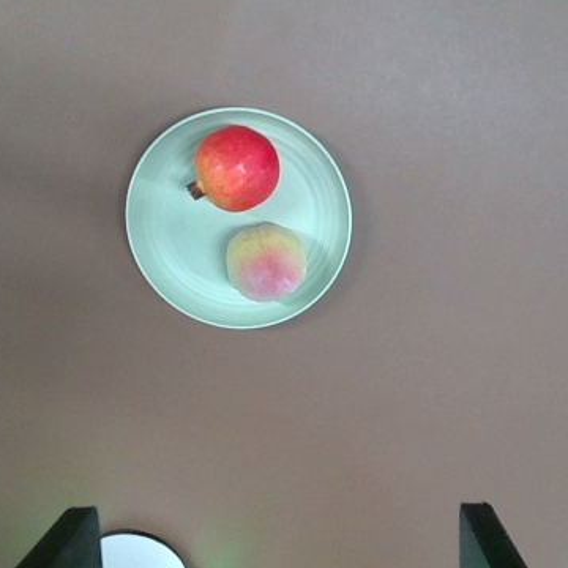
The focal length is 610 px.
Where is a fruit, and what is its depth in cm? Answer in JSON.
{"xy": [234, 156], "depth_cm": 54.2}
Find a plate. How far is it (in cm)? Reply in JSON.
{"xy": [179, 234], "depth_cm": 63.0}
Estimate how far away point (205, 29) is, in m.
0.571
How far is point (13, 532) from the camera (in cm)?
76.2
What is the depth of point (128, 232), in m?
0.614
